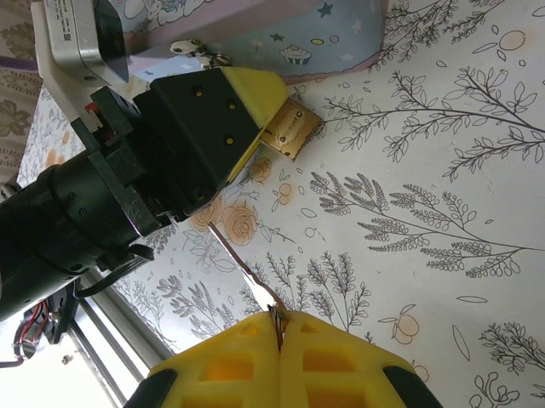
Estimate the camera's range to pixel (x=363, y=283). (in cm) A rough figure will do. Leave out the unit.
17
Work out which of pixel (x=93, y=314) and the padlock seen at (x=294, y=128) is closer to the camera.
padlock seen at (x=294, y=128)
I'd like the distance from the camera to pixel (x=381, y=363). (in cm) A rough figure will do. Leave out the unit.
6
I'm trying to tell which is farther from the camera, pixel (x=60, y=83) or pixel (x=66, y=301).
pixel (x=66, y=301)
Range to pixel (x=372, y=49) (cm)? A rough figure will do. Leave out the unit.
17
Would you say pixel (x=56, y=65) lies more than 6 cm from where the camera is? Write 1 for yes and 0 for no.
1
